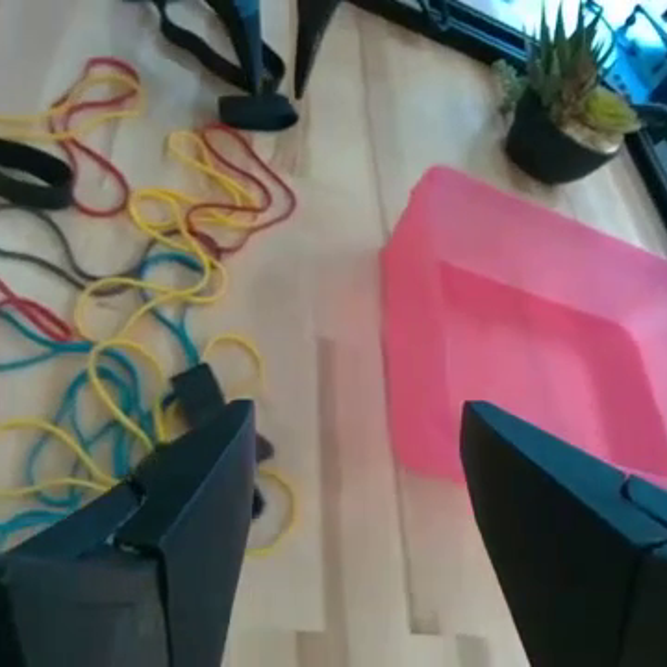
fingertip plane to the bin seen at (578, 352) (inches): 12.4
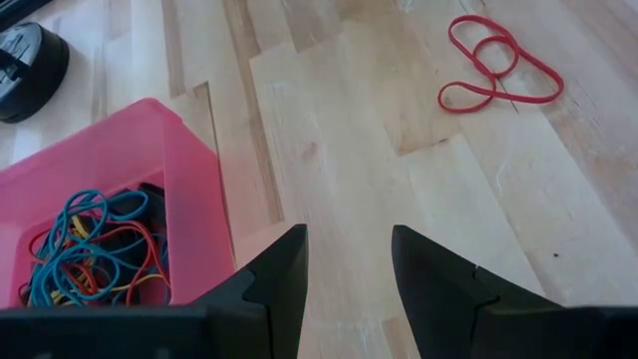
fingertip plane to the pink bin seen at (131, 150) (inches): 5.9
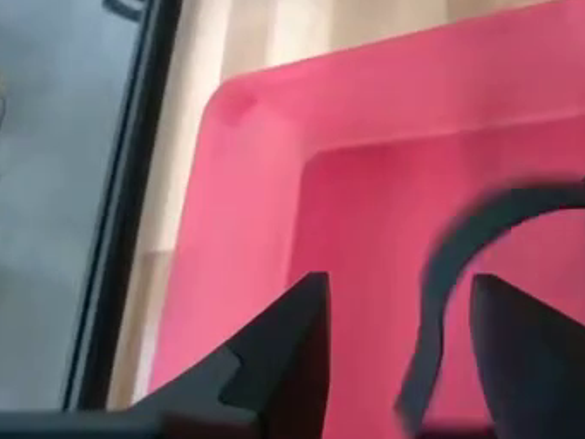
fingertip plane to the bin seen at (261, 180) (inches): 6.9
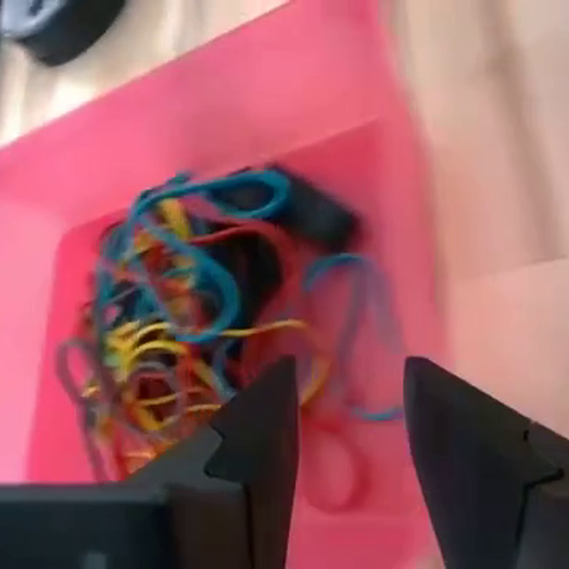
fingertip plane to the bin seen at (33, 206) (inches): 7.9
